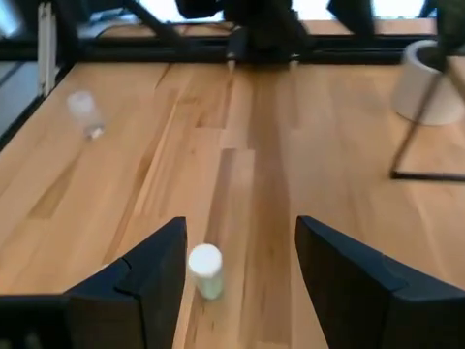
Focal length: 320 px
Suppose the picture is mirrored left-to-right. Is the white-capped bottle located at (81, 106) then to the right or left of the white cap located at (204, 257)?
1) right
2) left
1
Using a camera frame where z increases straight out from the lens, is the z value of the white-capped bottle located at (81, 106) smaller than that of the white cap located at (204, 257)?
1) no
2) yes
1
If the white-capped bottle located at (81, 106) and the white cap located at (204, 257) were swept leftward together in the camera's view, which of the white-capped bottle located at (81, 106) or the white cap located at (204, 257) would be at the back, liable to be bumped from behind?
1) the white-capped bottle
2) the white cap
2
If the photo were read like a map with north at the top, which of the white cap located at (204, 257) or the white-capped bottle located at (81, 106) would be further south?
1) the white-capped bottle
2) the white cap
2
